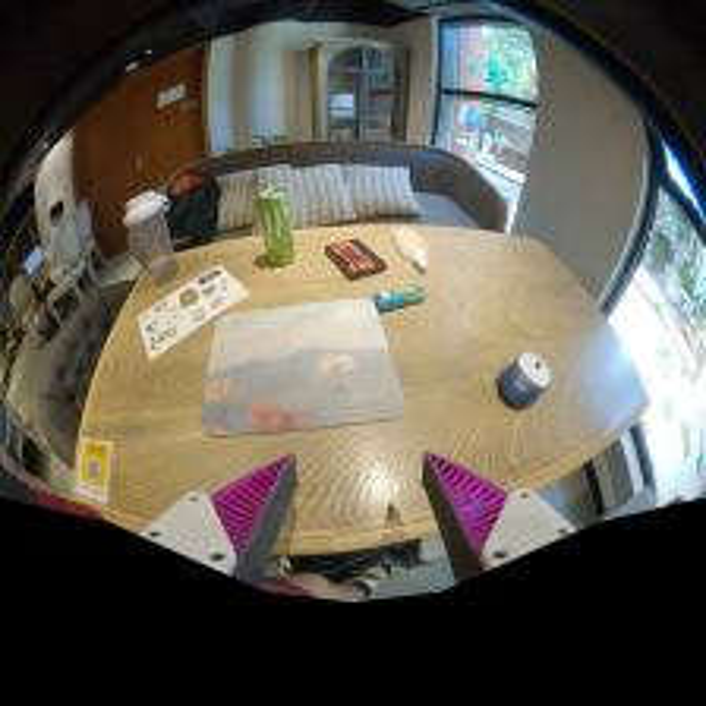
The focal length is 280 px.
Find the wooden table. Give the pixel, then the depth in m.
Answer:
(474, 332), 0.416 m

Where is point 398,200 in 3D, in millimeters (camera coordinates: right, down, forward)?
(207, -695, 1114)

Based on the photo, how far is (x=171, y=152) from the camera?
1776 millimetres

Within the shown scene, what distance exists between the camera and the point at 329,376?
0.36m

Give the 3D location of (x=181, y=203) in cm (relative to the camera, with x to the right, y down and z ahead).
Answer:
(-90.0, -77.8, 106.4)

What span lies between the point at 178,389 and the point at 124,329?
25.1cm

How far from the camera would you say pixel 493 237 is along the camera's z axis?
0.65 m

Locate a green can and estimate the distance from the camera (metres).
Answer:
[275, 228], 0.451 metres

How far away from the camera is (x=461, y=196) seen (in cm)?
122.0

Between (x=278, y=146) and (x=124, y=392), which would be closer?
(x=124, y=392)

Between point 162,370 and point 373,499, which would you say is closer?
point 373,499

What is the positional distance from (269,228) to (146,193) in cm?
30.8

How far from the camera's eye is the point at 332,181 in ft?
3.77

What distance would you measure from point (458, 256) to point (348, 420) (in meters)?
0.45

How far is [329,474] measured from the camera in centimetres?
27.8

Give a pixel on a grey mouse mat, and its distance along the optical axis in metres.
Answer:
(304,364), 0.369 metres

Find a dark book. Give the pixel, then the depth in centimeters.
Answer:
[354,260], 50.5 centimeters

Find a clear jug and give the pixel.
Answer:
[149, 234]

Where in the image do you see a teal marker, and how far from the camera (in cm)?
(398,300), 43.3 cm

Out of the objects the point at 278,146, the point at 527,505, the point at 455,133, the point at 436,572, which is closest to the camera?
the point at 527,505

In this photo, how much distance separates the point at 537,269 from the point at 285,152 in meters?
1.36

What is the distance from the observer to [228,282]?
1.605 ft

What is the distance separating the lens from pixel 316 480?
273 mm
